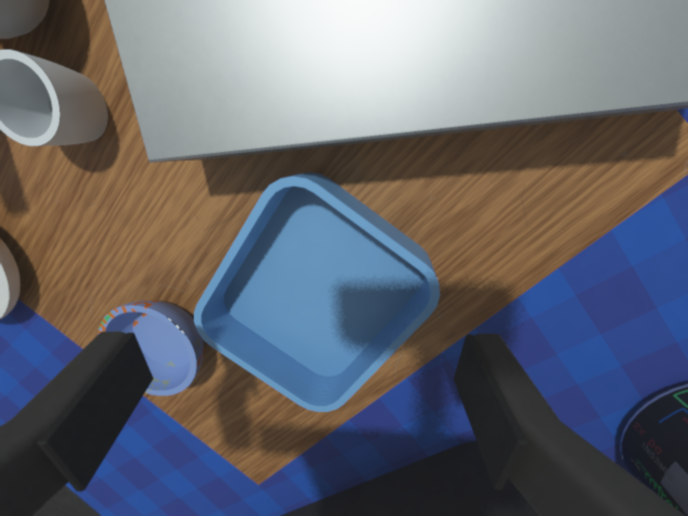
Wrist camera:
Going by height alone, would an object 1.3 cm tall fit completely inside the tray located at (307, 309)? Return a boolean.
true
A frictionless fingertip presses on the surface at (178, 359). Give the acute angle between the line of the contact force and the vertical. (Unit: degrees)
about 0 deg
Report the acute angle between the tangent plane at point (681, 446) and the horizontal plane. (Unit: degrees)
about 90 deg
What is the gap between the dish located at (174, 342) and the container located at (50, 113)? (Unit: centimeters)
about 7.0 cm
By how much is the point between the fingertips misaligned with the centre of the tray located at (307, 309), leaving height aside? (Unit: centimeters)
about 0.6 cm
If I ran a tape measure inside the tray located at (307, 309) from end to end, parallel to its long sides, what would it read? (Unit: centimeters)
about 7.8 cm
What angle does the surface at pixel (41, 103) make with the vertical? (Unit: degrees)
about 8 deg
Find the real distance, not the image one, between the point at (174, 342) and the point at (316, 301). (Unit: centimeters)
about 8.2 cm
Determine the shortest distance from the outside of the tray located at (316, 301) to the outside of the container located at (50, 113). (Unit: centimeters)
about 7.4 cm
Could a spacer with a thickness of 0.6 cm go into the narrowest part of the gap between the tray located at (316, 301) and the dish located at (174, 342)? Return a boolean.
true
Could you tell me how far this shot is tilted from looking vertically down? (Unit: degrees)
about 21 deg
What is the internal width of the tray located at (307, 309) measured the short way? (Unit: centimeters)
about 6.9 cm
